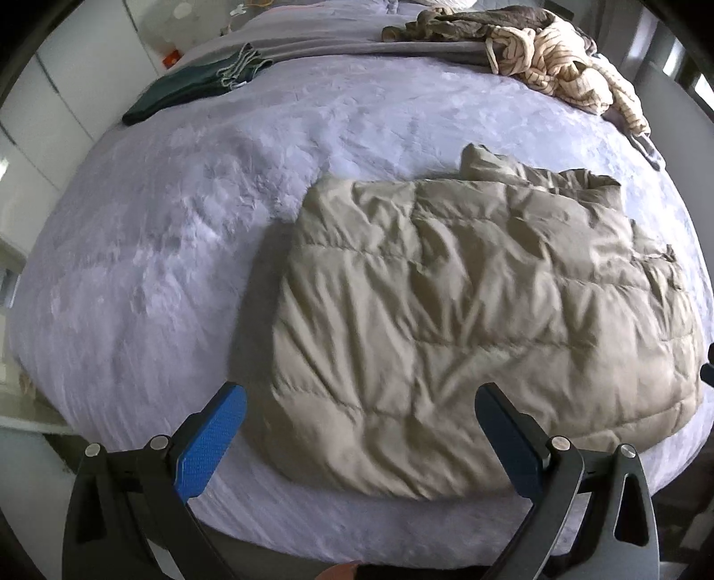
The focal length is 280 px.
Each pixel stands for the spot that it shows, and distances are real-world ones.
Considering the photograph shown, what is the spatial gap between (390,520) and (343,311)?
15.6 centimetres

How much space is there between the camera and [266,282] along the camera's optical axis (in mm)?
233

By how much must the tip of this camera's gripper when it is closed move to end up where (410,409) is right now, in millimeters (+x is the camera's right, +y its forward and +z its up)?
(33, 26, -30)

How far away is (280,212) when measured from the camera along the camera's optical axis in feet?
0.867

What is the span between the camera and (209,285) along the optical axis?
23.4 cm

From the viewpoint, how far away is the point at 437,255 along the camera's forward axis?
19.3 centimetres

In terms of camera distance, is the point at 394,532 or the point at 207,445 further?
the point at 394,532

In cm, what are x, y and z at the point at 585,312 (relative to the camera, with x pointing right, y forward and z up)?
(17.7, 15.8, -0.6)

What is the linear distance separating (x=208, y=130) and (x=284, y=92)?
0.155 m

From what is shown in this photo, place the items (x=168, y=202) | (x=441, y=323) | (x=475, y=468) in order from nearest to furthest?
(x=475, y=468)
(x=441, y=323)
(x=168, y=202)

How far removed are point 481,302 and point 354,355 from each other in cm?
9.2

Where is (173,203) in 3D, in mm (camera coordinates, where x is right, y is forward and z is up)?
(-239, 284, 132)

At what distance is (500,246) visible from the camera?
0.185m

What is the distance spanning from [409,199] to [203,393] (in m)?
0.240

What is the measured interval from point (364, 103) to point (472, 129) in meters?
0.174

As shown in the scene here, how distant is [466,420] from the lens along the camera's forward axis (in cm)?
14.5

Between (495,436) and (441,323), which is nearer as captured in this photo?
(495,436)

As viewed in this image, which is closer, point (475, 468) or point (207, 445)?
point (207, 445)

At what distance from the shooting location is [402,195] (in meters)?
0.227

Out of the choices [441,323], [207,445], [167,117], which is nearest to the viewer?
[207,445]

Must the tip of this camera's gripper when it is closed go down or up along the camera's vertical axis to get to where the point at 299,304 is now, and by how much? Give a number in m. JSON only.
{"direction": "up", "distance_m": 0.035}

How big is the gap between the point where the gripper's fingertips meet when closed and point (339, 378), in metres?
0.041

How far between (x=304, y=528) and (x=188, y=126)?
1.951 ft

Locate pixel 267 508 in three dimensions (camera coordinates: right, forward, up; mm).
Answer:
(-67, 157, -154)

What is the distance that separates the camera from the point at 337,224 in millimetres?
214

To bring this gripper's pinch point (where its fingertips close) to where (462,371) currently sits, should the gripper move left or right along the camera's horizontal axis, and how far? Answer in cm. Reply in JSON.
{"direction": "right", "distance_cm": 6.7}

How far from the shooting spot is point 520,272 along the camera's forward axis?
173 mm
